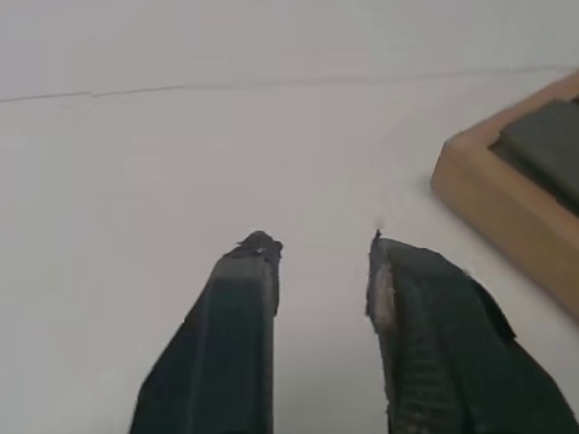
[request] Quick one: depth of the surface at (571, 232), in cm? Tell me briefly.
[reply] Looking through the camera, the surface at (571, 232) is about 16.2 centimeters away.
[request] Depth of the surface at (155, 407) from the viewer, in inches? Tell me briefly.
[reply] The range from the camera to the surface at (155, 407) is 2.5 inches.
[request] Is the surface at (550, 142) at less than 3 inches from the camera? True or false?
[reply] False.
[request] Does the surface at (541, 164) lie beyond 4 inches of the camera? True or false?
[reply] True.
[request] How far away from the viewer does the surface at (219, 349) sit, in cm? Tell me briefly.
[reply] The range from the camera to the surface at (219, 349) is 6.8 centimeters.
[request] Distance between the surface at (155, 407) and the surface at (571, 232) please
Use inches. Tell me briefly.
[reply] Taking depth into account, the surface at (155, 407) and the surface at (571, 232) are 5.4 inches apart.
